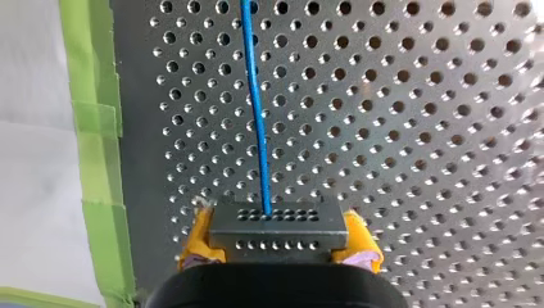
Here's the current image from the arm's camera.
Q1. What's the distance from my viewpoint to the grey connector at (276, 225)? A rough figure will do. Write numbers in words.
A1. Thirteen centimetres.

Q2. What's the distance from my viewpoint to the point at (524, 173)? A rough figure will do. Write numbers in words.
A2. Twenty-six centimetres.

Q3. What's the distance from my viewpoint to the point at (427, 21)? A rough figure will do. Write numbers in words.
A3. Twenty-three centimetres.

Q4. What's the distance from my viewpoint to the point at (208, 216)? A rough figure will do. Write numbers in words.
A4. Fourteen centimetres.

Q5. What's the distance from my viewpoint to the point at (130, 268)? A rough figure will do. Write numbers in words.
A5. Thirty-seven centimetres.

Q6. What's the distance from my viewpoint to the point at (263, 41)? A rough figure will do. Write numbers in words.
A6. Twenty-six centimetres.

